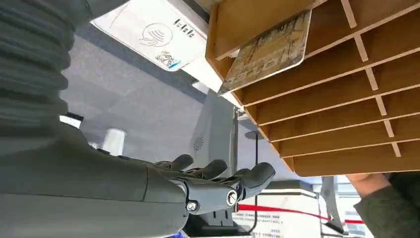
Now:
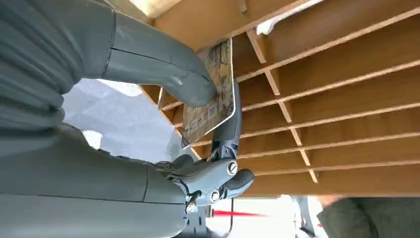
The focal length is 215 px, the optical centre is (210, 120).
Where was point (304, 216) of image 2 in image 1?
[330, 210]
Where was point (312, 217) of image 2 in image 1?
[339, 211]
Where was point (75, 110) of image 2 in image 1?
[101, 109]
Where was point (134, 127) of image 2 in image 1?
[157, 124]
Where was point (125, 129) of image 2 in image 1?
[147, 126]
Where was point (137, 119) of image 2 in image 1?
[159, 115]
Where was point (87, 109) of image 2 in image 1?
[111, 107]
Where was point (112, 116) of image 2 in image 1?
[135, 113]
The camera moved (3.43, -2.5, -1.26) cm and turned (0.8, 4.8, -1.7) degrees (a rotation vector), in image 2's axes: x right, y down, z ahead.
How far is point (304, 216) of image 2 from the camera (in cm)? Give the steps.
In image 1: (330, 210)
Lens distortion: small
With the camera's turn undone = (330, 210) rotated by (-0.8, -4.8, 1.7) degrees = (305, 213)
Shift in y = 213 - 216 = -3 px, too small to triangulate
Depth by eye ≈ 314.8 cm
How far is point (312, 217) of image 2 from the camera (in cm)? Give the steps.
In image 1: (339, 211)
Lens distortion: small
With the camera's turn undone = (339, 211) rotated by (-0.8, -4.8, 1.7) degrees = (314, 214)
Shift in y = 214 - 217 = -3 px, too small to triangulate
Depth by eye ≈ 304.0 cm
